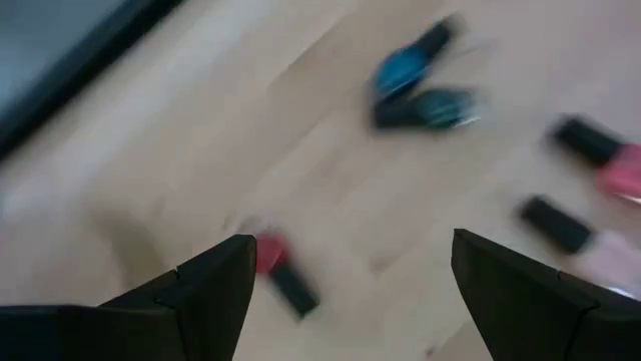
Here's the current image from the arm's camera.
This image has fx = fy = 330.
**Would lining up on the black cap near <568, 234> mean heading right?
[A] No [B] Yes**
B

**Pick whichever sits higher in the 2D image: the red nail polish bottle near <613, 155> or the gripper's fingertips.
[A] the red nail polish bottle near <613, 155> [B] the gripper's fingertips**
A

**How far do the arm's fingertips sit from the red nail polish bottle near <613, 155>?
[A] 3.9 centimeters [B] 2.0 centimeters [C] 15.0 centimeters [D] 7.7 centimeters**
C

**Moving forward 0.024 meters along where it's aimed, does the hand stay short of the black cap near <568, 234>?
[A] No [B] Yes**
B

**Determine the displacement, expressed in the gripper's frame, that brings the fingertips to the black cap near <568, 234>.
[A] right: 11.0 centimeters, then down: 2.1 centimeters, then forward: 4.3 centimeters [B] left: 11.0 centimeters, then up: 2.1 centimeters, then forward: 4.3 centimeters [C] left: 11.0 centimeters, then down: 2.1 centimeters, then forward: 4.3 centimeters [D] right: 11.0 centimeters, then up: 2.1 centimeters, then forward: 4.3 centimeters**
A

